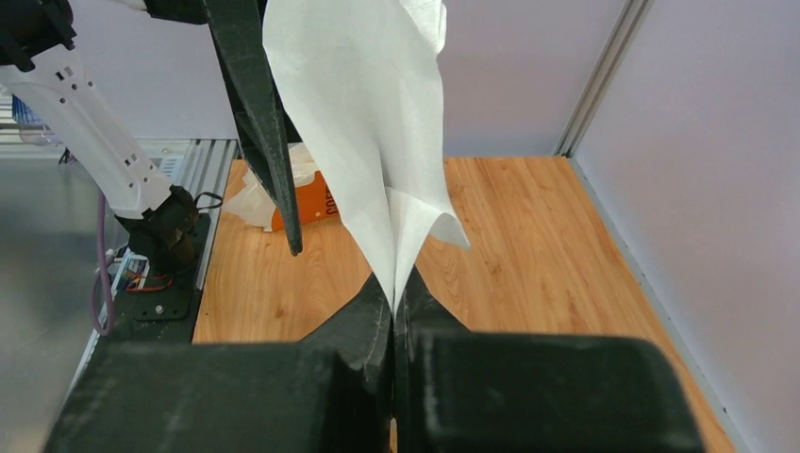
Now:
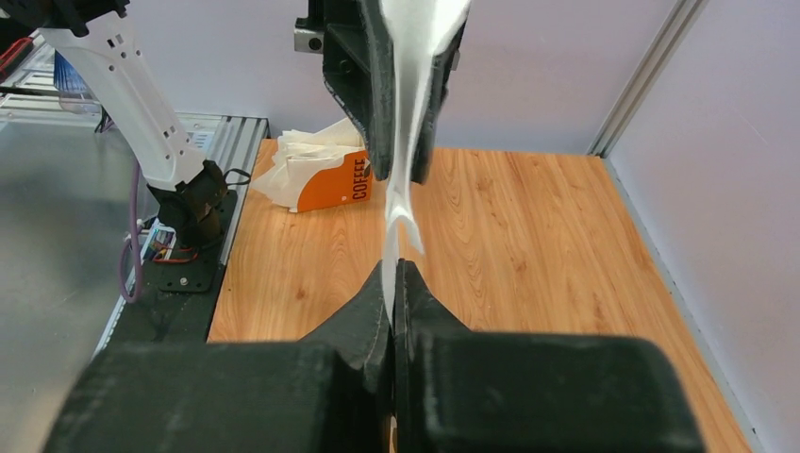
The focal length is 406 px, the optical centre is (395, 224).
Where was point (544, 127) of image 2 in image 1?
[511, 131]
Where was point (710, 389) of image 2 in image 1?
[682, 374]
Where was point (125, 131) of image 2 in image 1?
[84, 162]
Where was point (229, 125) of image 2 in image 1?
[198, 149]
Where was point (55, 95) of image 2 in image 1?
[15, 128]
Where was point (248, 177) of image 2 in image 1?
[220, 200]
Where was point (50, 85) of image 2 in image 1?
[9, 118]
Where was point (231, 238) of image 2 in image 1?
[206, 262]
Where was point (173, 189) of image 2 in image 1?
[140, 217]
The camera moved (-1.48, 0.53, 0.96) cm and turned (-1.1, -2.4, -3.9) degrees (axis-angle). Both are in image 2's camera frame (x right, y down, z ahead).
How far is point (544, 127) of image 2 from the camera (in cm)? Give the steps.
Same point in image 1: (511, 131)
Lens distortion: small
With the camera's turn undone = (511, 131) rotated by (1.1, 2.4, 3.9) degrees = (537, 130)
Parallax in x = 537 - 544 = -7 px, too small to triangulate
Depth ≈ 86.1 cm
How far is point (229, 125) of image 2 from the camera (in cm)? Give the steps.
Same point in image 1: (198, 149)
Lens distortion: small
With the camera's turn undone = (198, 149) rotated by (1.1, 2.4, 3.9) degrees = (224, 130)
Parallax in x = 224 - 229 = -5 px, too small to triangulate
Depth ≈ 81.0 cm
